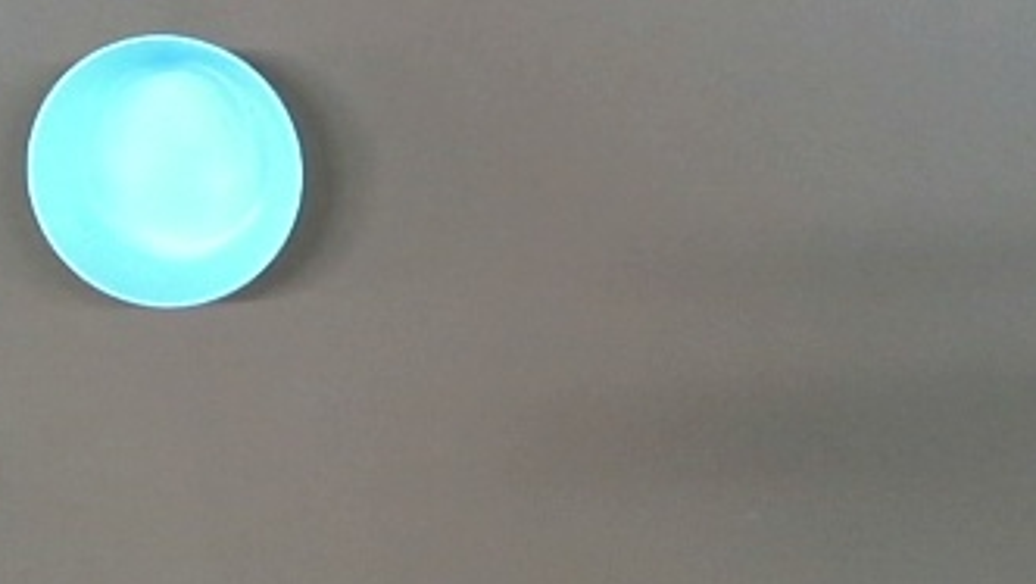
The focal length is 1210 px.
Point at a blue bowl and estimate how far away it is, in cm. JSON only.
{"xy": [160, 151], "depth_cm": 56.1}
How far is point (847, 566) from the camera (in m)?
0.602
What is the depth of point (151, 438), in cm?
59.5
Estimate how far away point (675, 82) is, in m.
0.557
